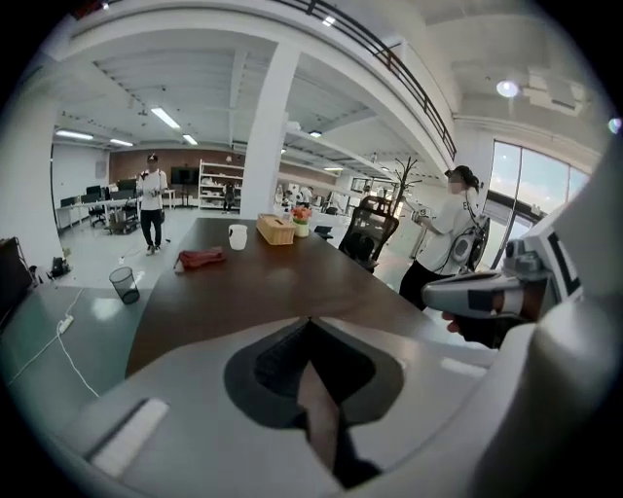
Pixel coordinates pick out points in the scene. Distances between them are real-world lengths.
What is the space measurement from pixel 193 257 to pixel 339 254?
0.642 m

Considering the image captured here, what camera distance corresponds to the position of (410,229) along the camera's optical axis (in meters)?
4.256

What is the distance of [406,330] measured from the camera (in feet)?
1.124

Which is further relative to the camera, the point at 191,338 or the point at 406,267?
the point at 406,267

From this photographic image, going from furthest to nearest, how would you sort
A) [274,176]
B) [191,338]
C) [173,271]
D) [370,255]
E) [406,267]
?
[406,267] → [370,255] → [274,176] → [173,271] → [191,338]

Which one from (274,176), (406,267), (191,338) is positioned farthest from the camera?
(406,267)

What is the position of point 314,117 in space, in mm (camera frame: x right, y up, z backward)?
(139, 2524, -2273)

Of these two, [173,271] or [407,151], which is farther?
[407,151]

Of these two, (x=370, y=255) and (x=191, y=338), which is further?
(x=370, y=255)

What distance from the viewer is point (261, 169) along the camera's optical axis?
1.028 m

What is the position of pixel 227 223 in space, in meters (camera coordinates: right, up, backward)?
(-0.515, 0.160, -0.868)

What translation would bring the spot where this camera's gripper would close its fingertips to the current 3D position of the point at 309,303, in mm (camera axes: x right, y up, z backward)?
(-4, -101, -279)

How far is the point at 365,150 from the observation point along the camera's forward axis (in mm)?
3453

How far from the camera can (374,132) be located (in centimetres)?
234.5

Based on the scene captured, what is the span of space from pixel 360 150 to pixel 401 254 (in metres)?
3.412

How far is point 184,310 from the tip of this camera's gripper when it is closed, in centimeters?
34.3

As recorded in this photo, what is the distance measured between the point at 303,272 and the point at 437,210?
5.265 m

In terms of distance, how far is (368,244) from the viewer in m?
1.302

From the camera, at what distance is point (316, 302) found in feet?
1.323

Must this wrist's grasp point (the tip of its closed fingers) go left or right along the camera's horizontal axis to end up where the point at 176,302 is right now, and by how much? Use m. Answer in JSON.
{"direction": "left", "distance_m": 0.325}

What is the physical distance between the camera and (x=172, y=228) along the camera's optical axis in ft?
8.996

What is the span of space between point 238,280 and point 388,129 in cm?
325.9

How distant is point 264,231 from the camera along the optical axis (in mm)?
757

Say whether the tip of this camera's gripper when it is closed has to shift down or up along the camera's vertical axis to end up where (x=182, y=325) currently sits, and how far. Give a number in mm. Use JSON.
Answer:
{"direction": "down", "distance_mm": 109}

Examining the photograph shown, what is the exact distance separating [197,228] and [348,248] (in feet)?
4.220

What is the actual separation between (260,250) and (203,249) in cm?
23.5

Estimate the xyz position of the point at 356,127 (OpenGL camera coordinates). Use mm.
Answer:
(971, 2387, -2353)
